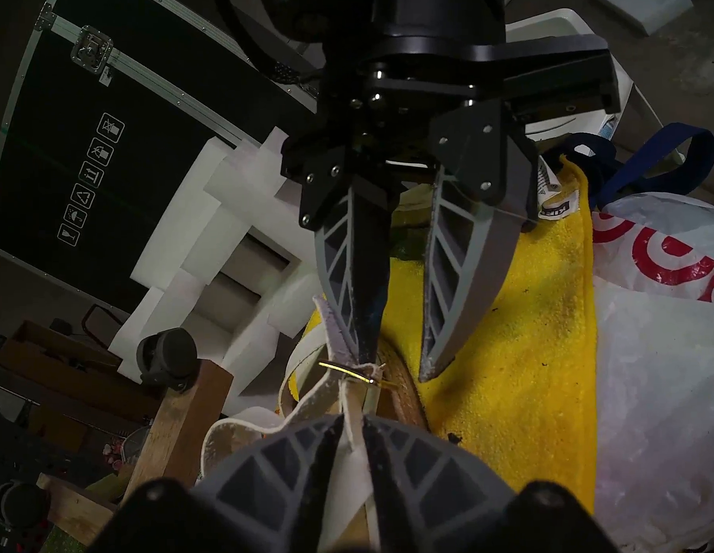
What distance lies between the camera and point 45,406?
1.72m

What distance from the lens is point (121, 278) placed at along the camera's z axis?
1316 millimetres

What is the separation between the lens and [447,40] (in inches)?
5.18

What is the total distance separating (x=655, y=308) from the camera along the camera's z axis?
14.4 cm

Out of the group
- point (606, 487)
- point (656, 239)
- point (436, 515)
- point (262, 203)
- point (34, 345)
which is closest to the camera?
point (436, 515)

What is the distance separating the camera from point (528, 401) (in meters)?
0.16

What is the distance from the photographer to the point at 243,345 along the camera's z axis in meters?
1.11

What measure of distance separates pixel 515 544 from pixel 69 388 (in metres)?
2.99

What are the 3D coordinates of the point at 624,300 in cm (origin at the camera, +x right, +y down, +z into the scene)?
(11.5, 0.9, 15.6)

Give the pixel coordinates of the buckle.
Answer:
[350,371]

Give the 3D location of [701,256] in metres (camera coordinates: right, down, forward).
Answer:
(0.150, -0.011, 0.148)

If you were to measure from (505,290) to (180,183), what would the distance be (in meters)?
1.15

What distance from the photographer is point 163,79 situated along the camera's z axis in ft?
3.25

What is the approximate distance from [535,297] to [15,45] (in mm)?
3427

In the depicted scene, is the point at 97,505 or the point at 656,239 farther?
the point at 97,505

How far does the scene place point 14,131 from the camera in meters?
0.99

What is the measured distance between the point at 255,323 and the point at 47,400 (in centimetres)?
192.1
